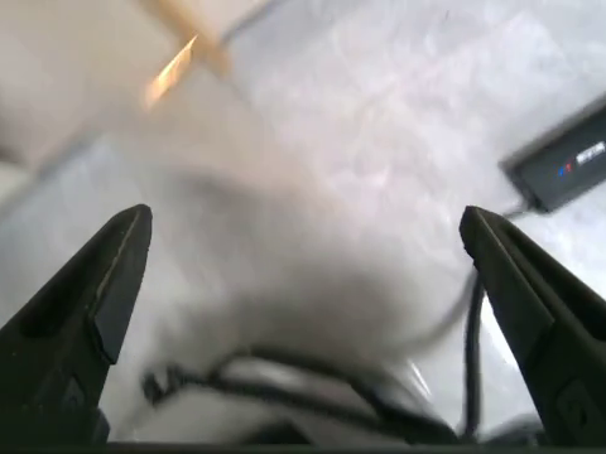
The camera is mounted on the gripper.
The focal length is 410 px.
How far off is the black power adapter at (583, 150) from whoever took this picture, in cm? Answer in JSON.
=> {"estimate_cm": 63.6}
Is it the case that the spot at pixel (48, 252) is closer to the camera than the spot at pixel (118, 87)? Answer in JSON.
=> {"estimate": false}
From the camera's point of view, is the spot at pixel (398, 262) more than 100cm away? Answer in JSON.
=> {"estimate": false}
